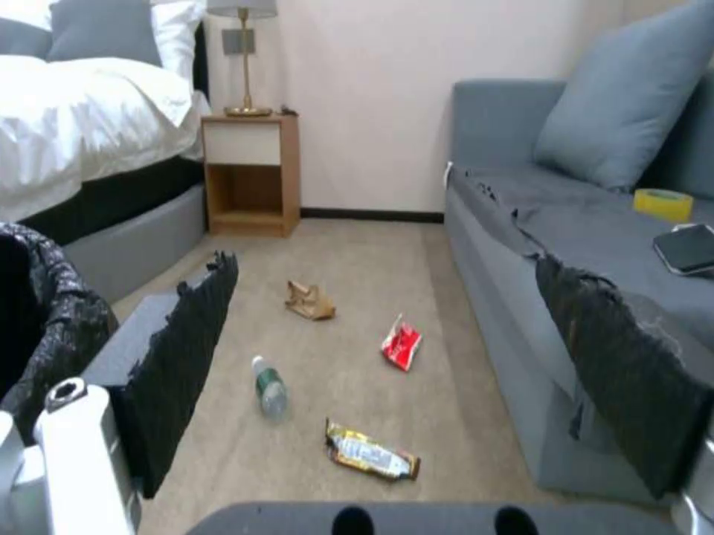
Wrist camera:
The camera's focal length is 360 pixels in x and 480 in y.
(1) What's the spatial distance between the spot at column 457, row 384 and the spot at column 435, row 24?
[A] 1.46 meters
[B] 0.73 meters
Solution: A
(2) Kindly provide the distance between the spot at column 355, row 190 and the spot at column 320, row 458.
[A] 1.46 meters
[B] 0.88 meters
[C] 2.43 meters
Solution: A
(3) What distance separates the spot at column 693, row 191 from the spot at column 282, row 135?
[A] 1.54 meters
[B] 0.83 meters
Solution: A
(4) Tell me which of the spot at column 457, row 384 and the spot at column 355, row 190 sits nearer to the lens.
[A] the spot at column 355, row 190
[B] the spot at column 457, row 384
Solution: B
